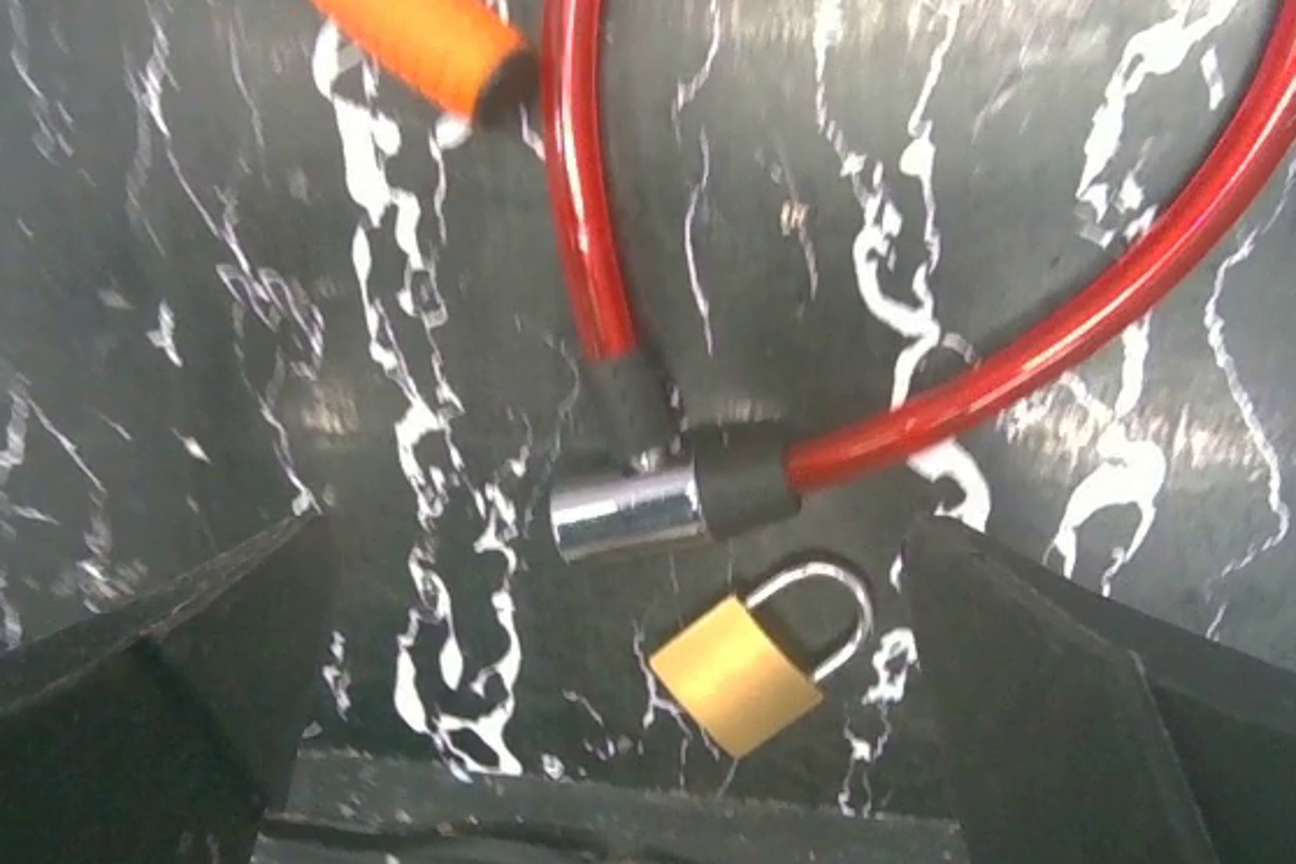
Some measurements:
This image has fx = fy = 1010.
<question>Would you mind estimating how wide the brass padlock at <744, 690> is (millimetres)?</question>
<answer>36</answer>
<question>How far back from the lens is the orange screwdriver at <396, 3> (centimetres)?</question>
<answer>23</answer>
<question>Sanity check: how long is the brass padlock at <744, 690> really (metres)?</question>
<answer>0.06</answer>
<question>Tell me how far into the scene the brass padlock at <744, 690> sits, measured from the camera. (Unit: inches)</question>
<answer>10</answer>
